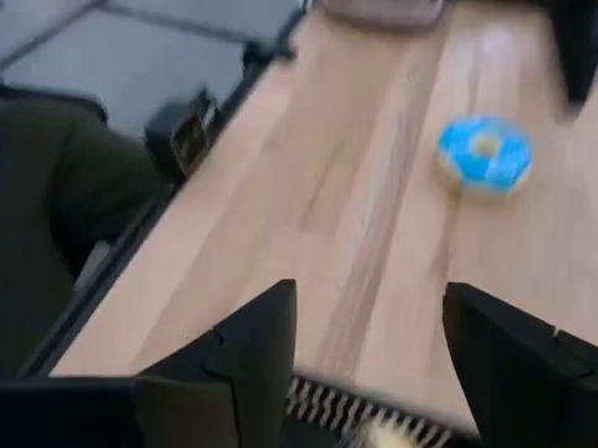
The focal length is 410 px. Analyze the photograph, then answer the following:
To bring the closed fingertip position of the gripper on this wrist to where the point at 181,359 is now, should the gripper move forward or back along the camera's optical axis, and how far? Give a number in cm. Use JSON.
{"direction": "back", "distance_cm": 4.2}

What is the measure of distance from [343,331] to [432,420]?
0.294 ft

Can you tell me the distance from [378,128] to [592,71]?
219 mm

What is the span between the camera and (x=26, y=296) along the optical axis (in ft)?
1.780

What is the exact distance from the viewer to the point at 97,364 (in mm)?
267

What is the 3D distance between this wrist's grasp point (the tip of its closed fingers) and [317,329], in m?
0.176

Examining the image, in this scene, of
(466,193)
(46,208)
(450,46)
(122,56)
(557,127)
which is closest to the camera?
(466,193)

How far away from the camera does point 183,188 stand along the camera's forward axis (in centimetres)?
35.2

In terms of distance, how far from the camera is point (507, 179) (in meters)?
0.322

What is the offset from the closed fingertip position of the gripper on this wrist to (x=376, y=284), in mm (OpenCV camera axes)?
(39, 25, 187)

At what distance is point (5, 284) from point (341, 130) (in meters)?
0.458

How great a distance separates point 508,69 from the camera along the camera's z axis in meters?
0.456

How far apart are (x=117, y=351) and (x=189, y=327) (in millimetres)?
46

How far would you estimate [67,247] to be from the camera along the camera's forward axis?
0.636 m

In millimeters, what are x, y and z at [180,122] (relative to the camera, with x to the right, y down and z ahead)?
(-94, -81, 332)

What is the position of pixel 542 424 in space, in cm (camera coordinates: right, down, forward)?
(3.9, 3.2, 6.2)

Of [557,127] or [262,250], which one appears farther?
[557,127]

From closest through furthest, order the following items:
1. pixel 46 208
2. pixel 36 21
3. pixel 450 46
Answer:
pixel 450 46, pixel 46 208, pixel 36 21

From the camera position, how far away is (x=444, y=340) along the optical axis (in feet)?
0.881

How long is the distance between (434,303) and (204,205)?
19.6cm

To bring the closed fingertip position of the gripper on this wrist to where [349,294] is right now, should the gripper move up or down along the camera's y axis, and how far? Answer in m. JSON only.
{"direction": "down", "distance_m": 0.031}

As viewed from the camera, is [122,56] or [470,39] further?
[122,56]

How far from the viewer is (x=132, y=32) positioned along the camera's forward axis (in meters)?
1.985

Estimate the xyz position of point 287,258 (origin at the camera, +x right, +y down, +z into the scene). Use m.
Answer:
(-0.008, 0.026, 0.310)

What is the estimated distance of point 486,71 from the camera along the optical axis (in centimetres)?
45.2

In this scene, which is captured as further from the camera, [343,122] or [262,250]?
[343,122]

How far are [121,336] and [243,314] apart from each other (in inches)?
8.91
